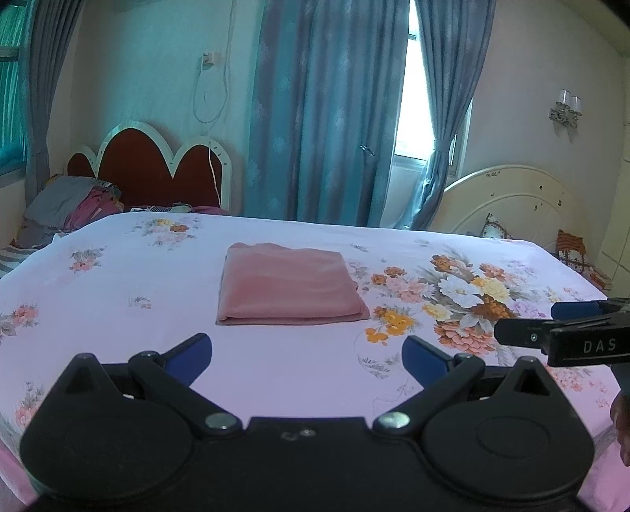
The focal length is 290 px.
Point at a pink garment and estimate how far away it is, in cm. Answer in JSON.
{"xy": [289, 289], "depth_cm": 49.0}
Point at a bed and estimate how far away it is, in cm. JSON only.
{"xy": [117, 354], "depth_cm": 32.4}
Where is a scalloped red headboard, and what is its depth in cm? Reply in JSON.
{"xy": [154, 166], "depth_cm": 157.9}
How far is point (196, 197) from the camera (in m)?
1.67
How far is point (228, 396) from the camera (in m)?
0.31
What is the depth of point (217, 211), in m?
1.67
